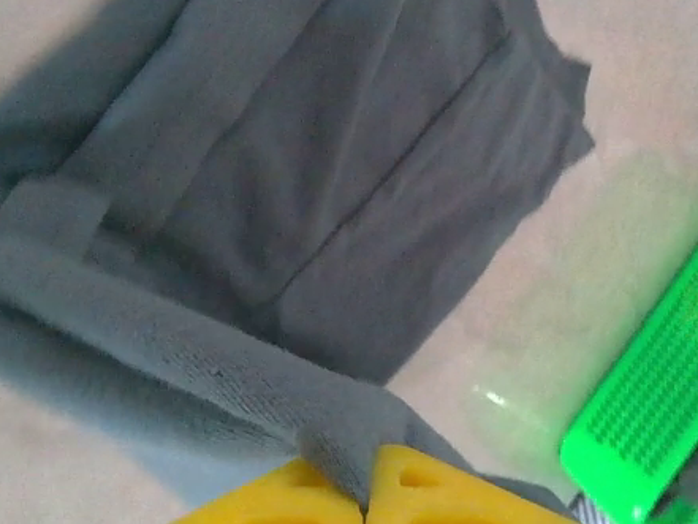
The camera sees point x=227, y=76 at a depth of 8.5 inches.
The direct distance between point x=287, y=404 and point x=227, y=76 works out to 6.2 inches.
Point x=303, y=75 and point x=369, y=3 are 1.6 inches apart.
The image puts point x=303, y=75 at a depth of 9.3 inches.
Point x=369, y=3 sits 9.5 inches from the camera.
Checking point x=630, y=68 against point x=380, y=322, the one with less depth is point x=380, y=322.
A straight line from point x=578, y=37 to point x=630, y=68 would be 2.8 inches long.
